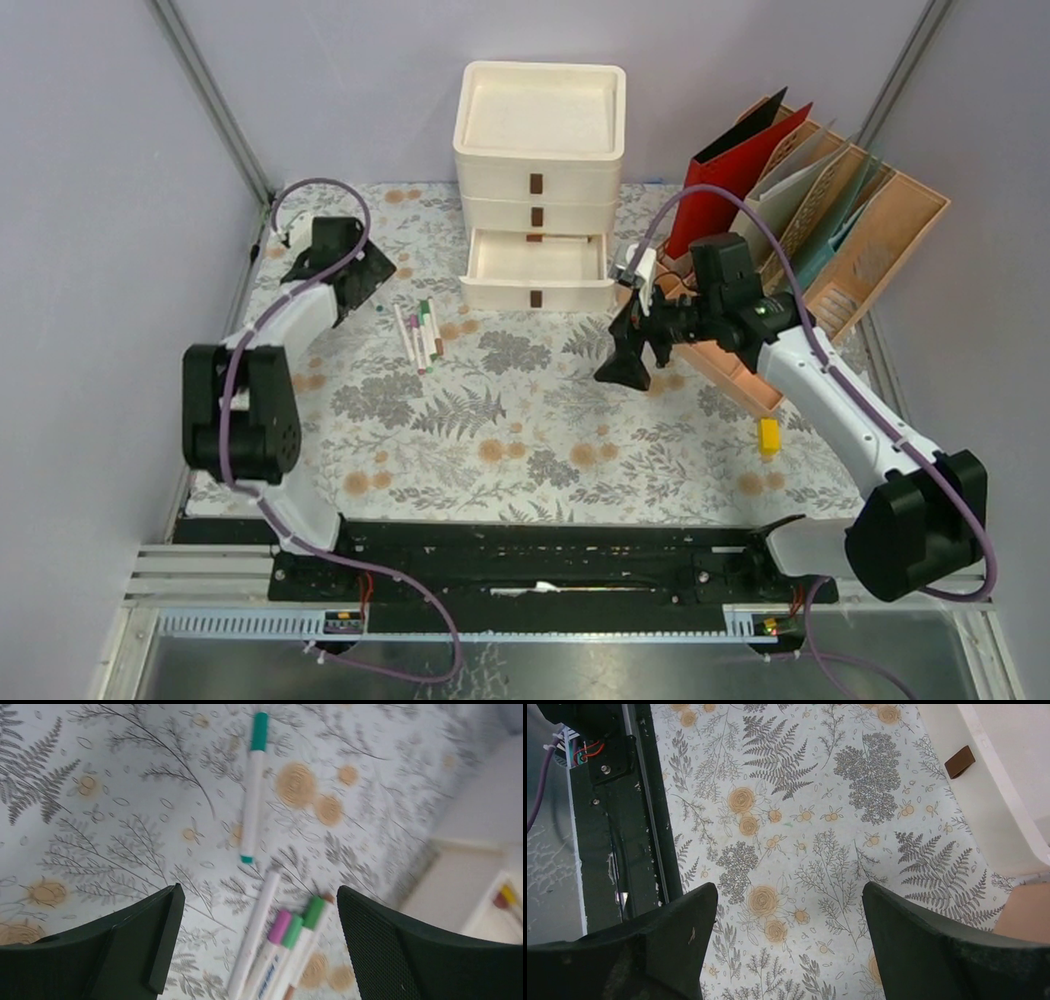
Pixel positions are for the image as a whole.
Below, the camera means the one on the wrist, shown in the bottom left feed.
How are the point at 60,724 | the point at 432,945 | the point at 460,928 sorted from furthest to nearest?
the point at 460,928
the point at 60,724
the point at 432,945

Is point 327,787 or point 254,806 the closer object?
point 254,806

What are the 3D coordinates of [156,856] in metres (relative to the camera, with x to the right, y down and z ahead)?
(-0.084, 0.001, 0.208)

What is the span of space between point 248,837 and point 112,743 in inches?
4.77

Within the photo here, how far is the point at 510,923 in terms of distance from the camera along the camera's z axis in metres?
0.340

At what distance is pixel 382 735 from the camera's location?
26.0 centimetres

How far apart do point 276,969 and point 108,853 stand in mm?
172

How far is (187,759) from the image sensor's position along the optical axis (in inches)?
8.11

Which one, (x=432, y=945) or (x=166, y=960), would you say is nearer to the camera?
(x=432, y=945)

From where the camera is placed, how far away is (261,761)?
8.58 inches

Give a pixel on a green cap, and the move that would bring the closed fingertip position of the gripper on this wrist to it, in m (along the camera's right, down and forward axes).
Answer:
[260,733], offset (0.000, -0.117, 0.064)

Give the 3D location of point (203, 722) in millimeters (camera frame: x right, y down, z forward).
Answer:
(-47, -104, 206)

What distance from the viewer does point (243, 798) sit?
22.4 cm

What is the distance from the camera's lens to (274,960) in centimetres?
24.2

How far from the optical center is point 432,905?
10.10 inches

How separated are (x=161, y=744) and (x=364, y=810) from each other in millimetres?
193

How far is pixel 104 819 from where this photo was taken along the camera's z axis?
0.193 m

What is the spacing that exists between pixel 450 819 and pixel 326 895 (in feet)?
0.550
